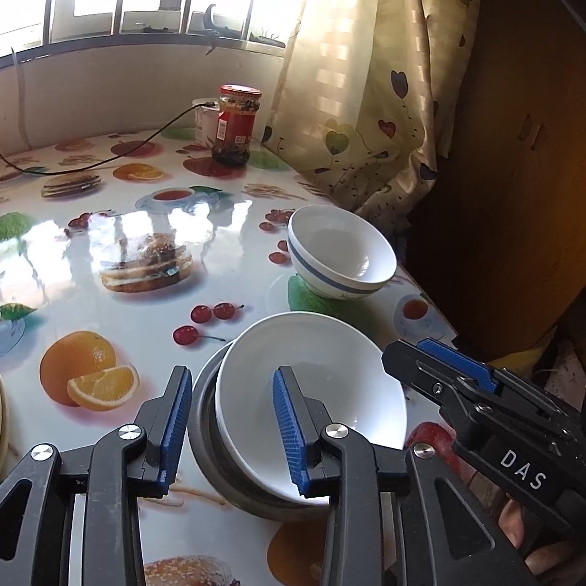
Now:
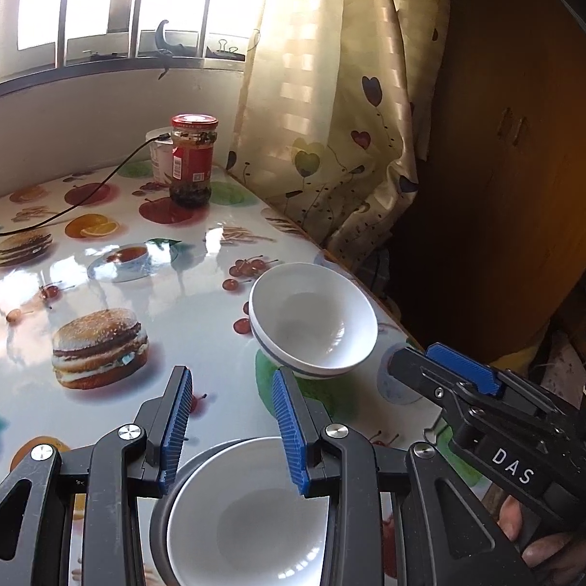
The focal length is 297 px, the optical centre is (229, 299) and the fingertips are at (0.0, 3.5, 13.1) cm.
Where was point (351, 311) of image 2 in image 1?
[375, 251]
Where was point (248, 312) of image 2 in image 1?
[286, 239]
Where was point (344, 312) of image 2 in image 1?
[369, 250]
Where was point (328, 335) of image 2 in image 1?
[354, 266]
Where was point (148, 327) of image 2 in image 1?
[192, 249]
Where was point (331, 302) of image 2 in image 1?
[357, 241]
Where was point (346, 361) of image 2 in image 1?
[372, 281]
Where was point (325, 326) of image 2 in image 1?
[352, 259]
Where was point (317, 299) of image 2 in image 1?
[345, 237]
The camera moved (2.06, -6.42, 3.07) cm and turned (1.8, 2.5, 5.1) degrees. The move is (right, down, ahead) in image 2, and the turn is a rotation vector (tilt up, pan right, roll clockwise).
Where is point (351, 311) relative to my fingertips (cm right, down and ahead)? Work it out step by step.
In image 1: (375, 251)
Lens distortion: too large to triangulate
Depth by eye ≈ 25.4 cm
Right of the camera ≈ 11.1 cm
Down from the camera ≈ 1.1 cm
Offset = (right, down, depth) - fingertips = (11.1, 1.1, 25.4) - (0.0, 3.5, 13.1) = (11.1, -2.4, 12.3) cm
Would the fingertips close on that exact spot? no
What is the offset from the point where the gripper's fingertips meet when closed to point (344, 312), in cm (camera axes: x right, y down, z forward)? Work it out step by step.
In image 1: (369, 250)
Lens distortion: too large to triangulate
Depth by eye ≈ 25.8 cm
Right of the camera ≈ 10.5 cm
Down from the camera ≈ 1.2 cm
Offset = (right, down, depth) - fingertips = (10.5, 1.2, 25.8) - (0.0, 3.5, 13.1) = (10.5, -2.3, 12.7) cm
Would the fingertips close on that exact spot? no
